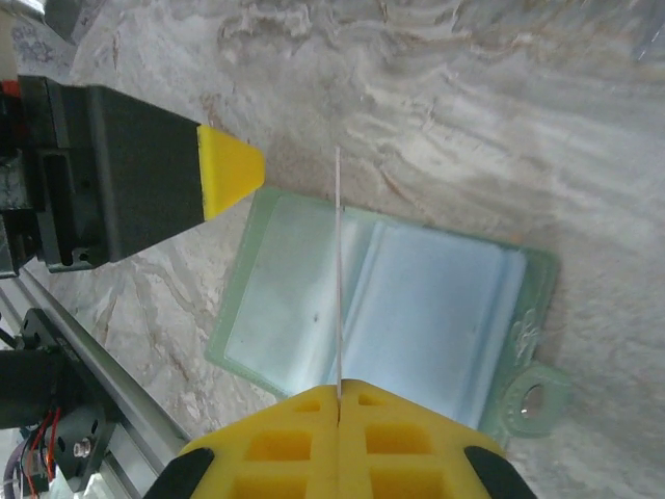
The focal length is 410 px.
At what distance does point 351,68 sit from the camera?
23.4cm

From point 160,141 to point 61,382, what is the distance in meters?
0.30

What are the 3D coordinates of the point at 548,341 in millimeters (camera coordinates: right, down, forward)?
(80, 34, 151)

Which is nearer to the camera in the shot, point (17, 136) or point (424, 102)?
point (17, 136)

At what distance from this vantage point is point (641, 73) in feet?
0.49

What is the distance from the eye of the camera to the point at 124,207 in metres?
0.14

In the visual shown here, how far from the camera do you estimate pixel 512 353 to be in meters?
0.15

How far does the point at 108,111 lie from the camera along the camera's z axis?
0.13m

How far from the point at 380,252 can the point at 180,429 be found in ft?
0.59

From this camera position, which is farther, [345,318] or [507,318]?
[345,318]

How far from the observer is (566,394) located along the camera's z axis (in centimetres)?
14.4

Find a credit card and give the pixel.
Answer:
(339, 260)

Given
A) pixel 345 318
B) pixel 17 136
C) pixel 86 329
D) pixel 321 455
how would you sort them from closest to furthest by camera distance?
pixel 321 455
pixel 17 136
pixel 345 318
pixel 86 329

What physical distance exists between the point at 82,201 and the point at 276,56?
182mm

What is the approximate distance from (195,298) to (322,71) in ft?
0.55

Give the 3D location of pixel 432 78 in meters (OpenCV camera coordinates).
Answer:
(0.049, -0.086, 0.202)

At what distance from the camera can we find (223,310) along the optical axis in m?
0.26

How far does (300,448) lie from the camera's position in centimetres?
7.2
